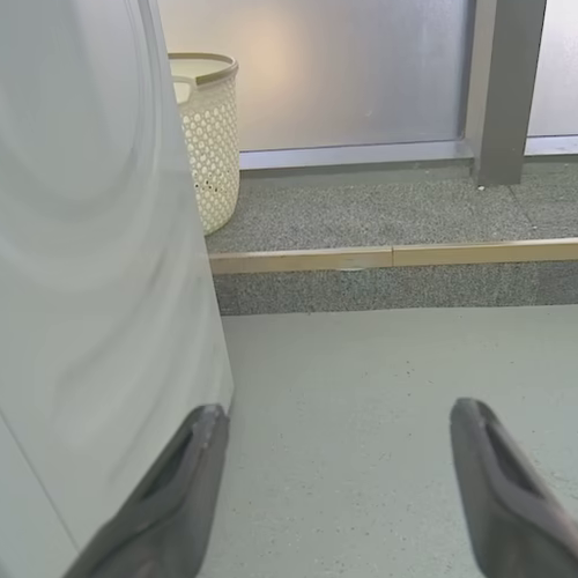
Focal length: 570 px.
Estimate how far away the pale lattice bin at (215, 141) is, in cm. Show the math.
Real span ≈ 27.1 cm
Endpoints: (202, 53), (228, 219)
Apparent span = √((228 - 202)² + (219 - 53)²) = 168 px
Distance = focal length × real span / apparent span = 570 × 27.1 / 168 = 91.9 cm
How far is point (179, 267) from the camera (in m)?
0.611
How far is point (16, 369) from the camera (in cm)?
32.7
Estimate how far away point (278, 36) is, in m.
1.044
